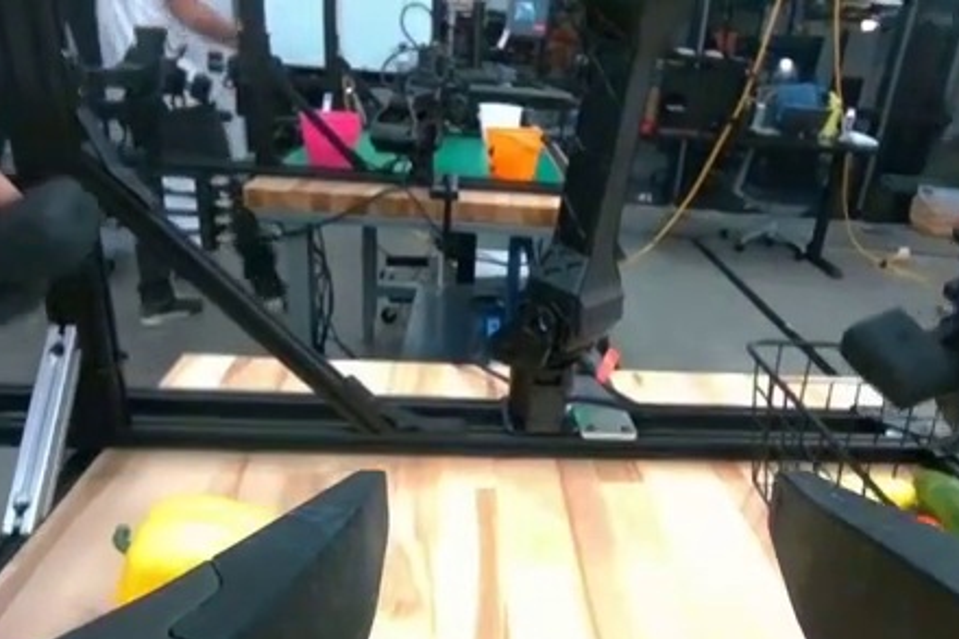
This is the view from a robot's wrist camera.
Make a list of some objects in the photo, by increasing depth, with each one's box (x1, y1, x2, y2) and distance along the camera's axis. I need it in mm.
1. yellow bell pepper: [113, 495, 277, 604], 385 mm
2. pink cup: [299, 111, 362, 170], 1702 mm
3. orange cup: [486, 126, 543, 181], 1705 mm
4. white cup: [480, 103, 523, 135], 1840 mm
5. office chair: [721, 111, 780, 251], 4043 mm

